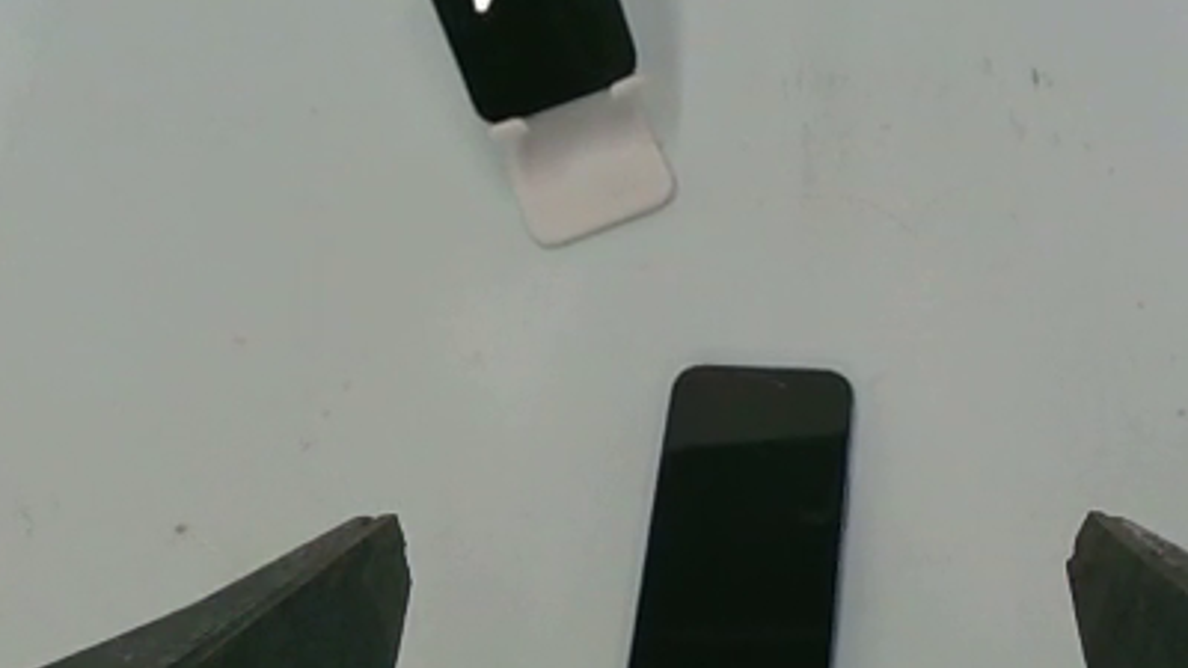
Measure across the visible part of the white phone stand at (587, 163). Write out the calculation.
Physical size ≈ 6.5 cm
Edges: (515, 189), (655, 139)
Apparent size = sqrt((655 - 515)^2 + (189 - 139)^2) = 149 px
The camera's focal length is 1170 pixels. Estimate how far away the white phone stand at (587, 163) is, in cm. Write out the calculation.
Distance from the camera = focal length * physical size / apparent size = 1170 * 6.5 / 149 = 51.0 cm
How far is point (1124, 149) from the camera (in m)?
0.490
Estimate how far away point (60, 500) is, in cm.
46.6
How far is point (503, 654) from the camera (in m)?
0.415
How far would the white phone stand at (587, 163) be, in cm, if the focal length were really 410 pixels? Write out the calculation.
Distance from the camera = focal length * physical size / apparent size = 410 * 6.5 / 149 = 17.9 cm
